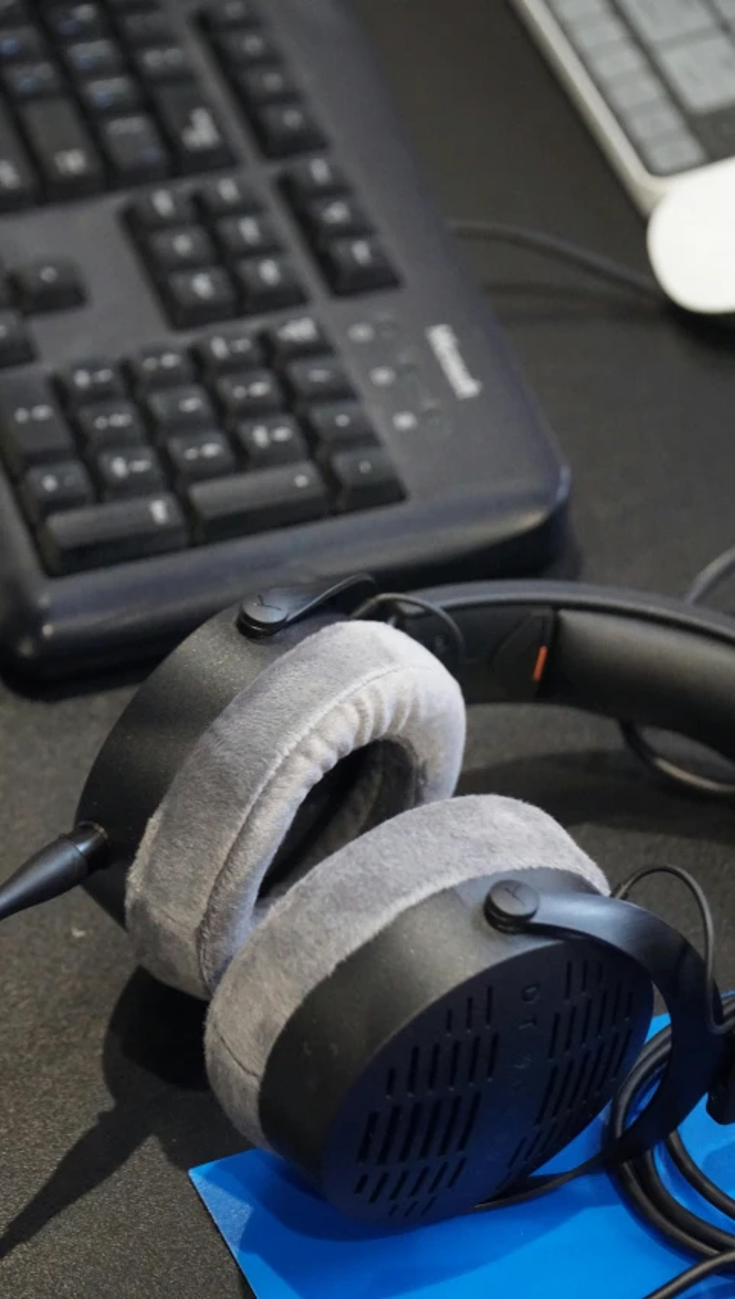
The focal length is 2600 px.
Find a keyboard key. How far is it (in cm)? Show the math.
Position in the image: (112, 534)
Edges: (42, 547), (182, 520)
Apparent span = √((182 − 42)² + (547 − 520)²) = 143 px
Actual span ≈ 3.6 cm
Distance from the camera = focal length × actual span / apparent span = 2600 × 3.6 / 143 = 65.5 cm
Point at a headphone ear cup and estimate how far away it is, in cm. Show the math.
Position in the image: (359, 919)
Edges: (207, 1044), (521, 803)
Apparent span = √((521 − 207)² + (1044 − 803)²) = 396 px
Actual span ≈ 8.0 cm
Distance from the camera = focal length × actual span / apparent span = 2600 × 8.0 / 396 = 52.5 cm
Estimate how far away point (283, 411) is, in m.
0.680
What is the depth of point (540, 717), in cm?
67.4
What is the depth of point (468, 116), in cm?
82.9
